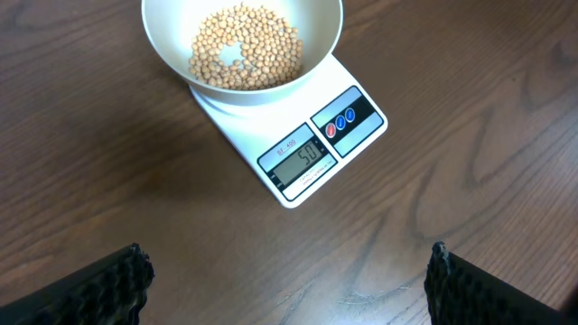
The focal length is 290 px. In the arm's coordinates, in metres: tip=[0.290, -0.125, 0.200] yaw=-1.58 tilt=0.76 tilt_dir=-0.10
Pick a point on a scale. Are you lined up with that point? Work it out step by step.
Scale: pixel (298, 135)
Spot straight below the gripper: (270, 257)
Error right in the image ≈ 0.024 m
Error up in the image ≈ 0.120 m
Image right, in the arm's axes = (cos(yaw), sin(yaw)) = (cos(-1.58), sin(-1.58)) = (-0.009, -1.000)
Image up, in the arm's axes = (-sin(yaw), cos(yaw)) = (1.000, -0.009)
Move = error right · image right + error up · image up = 0.024 · (-0.009, -1.000) + 0.120 · (1.000, -0.009) = (0.120, -0.025) m
Goal = tip + move = (0.290, -0.125) + (0.120, -0.025) = (0.410, -0.150) m
Length of the move = √(0.120² + (-0.025)²) = 0.123 m
Lined up (within 0.02 m)? 0.123 ≥ 0.02, so no
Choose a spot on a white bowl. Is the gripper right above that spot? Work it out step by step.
White bowl: pixel (173, 17)
Spot straight below the gripper: (270, 257)
Error right in the image ≈ -0.099 m
Error up in the image ≈ 0.211 m
Image right, in the arm's axes = (cos(yaw), sin(yaw)) = (cos(-1.58), sin(-1.58)) = (-0.009, -1.000)
Image up, in the arm's axes = (-sin(yaw), cos(yaw)) = (1.000, -0.009)
Move = error right · image right + error up · image up = -0.099 · (-0.009, -1.000) + 0.211 · (1.000, -0.009) = (0.212, 0.097) m
Goal = tip + move = (0.290, -0.125) + (0.212, 0.097) = (0.502, -0.028) m
Length of the move = √(0.212² + 0.097²) = 0.233 m
Lined up (within 0.02 m)? 0.233 ≥ 0.02, so no
